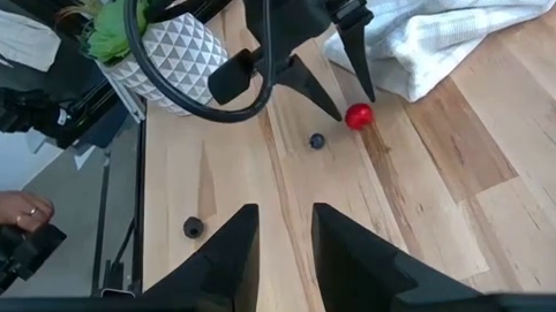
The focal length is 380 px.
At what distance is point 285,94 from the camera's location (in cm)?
43.5

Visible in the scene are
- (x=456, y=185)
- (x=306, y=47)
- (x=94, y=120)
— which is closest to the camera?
(x=456, y=185)

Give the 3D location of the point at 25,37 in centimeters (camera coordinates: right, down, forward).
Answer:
(-111.1, -52.4, 157.2)

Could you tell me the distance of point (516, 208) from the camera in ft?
0.848

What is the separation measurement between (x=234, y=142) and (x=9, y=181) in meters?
3.283

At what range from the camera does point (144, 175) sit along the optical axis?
1.806ft

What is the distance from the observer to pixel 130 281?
45.7cm

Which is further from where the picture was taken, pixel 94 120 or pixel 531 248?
pixel 94 120

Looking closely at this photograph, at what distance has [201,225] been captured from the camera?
0.425 meters

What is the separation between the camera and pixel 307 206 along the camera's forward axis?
1.175 feet

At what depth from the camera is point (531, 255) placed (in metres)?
0.244

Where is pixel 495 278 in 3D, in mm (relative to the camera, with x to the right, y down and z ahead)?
(140, 79, 250)

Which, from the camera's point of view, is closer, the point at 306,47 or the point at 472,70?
the point at 472,70

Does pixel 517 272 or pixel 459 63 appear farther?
pixel 459 63

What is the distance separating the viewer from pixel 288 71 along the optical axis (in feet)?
0.966

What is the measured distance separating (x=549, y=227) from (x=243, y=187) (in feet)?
0.887

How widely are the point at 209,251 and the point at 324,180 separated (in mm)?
289

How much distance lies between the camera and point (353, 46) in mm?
312

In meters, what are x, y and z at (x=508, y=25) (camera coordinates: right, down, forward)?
(0.181, -0.103, 0.305)

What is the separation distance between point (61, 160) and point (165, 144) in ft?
9.711

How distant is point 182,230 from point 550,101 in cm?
37.6

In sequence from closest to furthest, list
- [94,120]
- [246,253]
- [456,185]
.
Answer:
[246,253] → [456,185] → [94,120]

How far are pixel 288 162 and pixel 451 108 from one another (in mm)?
159
